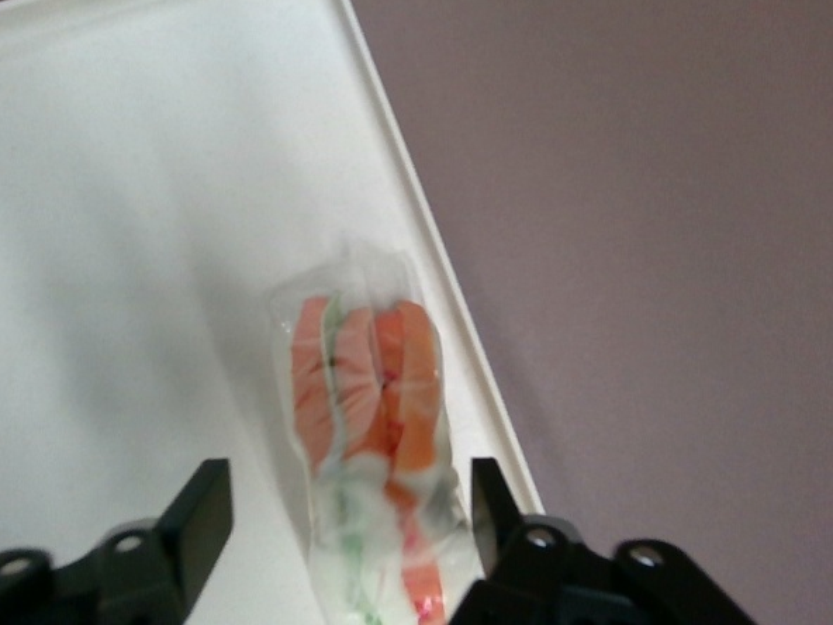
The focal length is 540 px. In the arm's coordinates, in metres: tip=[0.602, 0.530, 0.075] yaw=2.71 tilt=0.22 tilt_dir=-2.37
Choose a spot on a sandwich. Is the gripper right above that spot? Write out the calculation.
Sandwich: pixel (366, 413)
Going straight down, the gripper lands at: (354, 449)
Error right in the picture ≈ 0.004 m
Error up in the picture ≈ 0.012 m
Picture right, in the arm's axes = (cos(yaw), sin(yaw)) = (cos(2.71), sin(2.71)) = (-0.908, 0.418)
Picture up, in the arm's axes = (-sin(yaw), cos(yaw)) = (-0.418, -0.908)
Move = error right * picture right + error up * picture up = 0.004 * (-0.908, 0.418) + 0.012 * (-0.418, -0.908) = (-0.009, -0.009) m
Target = tip + move = (0.602, 0.530) + (-0.009, -0.009) = (0.593, 0.521) m
Length of the move = sqrt((-0.009)^2 + (-0.009)^2) = 0.013 m
Lined up (within 0.02 m)? 0.013 < 0.02, so yes
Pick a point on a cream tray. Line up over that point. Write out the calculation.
Cream tray: pixel (114, 232)
Going straight down, the gripper lands at: (354, 449)
Error right in the picture ≈ -0.101 m
Error up in the picture ≈ 0.085 m
Picture right, in the arm's axes = (cos(yaw), sin(yaw)) = (cos(2.71), sin(2.71)) = (-0.908, 0.418)
Picture up, in the arm's axes = (-sin(yaw), cos(yaw)) = (-0.418, -0.908)
Move = error right * picture right + error up * picture up = -0.101 * (-0.908, 0.418) + 0.085 * (-0.418, -0.908) = (0.056, -0.119) m
Target = tip + move = (0.602, 0.530) + (0.056, -0.119) = (0.658, 0.411) m
Length of the move = sqrt(0.056^2 + (-0.119)^2) = 0.132 m
Already lined up (within 0.02 m)? 0.132 >= 0.02, so no
